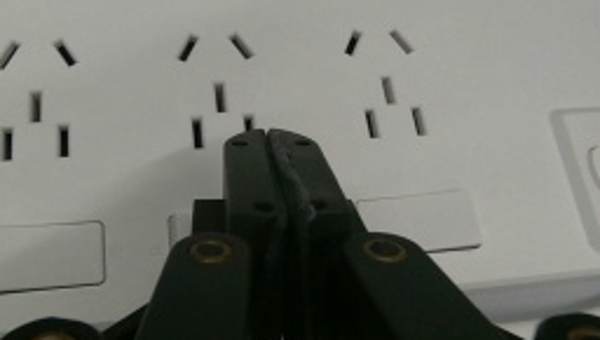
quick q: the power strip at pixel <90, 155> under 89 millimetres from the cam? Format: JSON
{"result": false}
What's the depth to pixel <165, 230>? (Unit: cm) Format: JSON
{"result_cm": 11.1}
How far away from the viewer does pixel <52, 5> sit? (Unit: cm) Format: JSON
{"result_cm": 12.2}
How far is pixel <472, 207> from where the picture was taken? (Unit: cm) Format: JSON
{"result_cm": 13.0}
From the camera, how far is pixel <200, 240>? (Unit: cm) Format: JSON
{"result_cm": 7.5}
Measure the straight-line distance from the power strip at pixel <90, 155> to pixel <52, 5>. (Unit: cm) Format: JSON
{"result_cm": 4.2}
